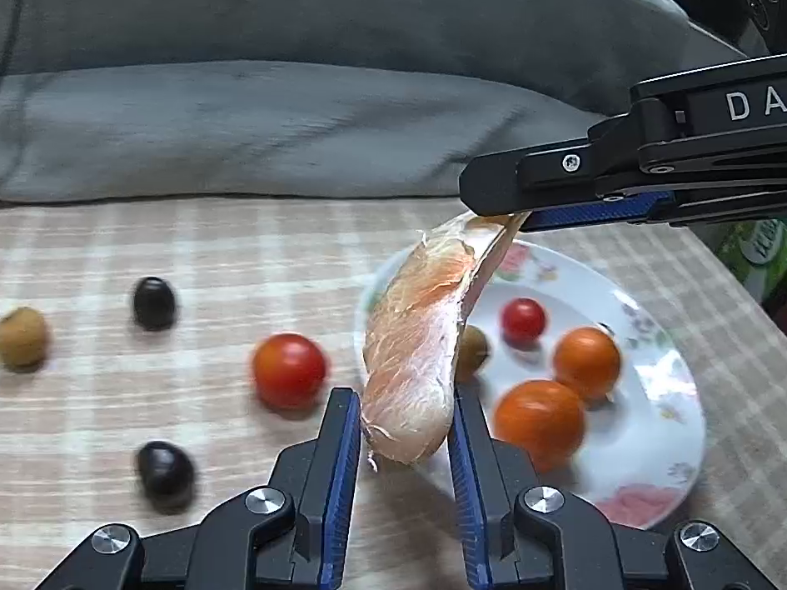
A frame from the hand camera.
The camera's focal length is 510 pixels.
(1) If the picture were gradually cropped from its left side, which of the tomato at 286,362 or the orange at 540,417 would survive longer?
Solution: the orange
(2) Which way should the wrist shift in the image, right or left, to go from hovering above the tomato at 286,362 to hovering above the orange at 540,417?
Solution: right
